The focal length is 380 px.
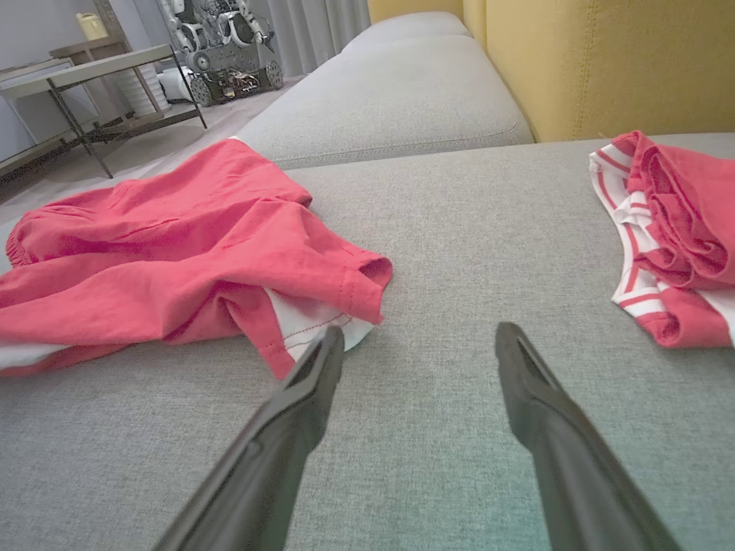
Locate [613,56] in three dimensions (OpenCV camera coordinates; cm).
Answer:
(29.2, -26.3, 43.1)

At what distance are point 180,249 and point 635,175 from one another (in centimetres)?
30.8

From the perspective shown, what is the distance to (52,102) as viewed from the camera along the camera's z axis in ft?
7.73

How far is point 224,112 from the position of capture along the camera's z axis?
9.350ft

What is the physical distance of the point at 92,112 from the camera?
2.65 metres

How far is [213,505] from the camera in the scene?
0.06 meters

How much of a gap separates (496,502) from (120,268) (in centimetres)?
23.8

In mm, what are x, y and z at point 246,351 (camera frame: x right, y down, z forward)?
(-66, 42, 213)

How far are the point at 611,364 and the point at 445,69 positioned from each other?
0.81m

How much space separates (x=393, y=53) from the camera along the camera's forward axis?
3.579 feet

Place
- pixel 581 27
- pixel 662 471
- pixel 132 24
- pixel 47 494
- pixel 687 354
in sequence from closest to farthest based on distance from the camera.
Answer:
pixel 662 471 → pixel 687 354 → pixel 47 494 → pixel 581 27 → pixel 132 24

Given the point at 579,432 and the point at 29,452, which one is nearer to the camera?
the point at 579,432

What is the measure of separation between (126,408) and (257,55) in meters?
3.52

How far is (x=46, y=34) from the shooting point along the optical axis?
2.62m

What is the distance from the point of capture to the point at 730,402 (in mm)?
133

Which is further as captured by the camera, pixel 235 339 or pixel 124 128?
pixel 124 128

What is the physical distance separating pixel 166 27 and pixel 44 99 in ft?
4.68

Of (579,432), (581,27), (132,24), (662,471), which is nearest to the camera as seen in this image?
(579,432)

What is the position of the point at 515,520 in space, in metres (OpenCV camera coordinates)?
(0.053, 0.089, 0.125)

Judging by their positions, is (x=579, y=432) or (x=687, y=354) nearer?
(x=579, y=432)

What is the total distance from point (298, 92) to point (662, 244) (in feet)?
2.81

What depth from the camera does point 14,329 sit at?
8.62 inches

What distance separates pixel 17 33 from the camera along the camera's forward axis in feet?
8.07
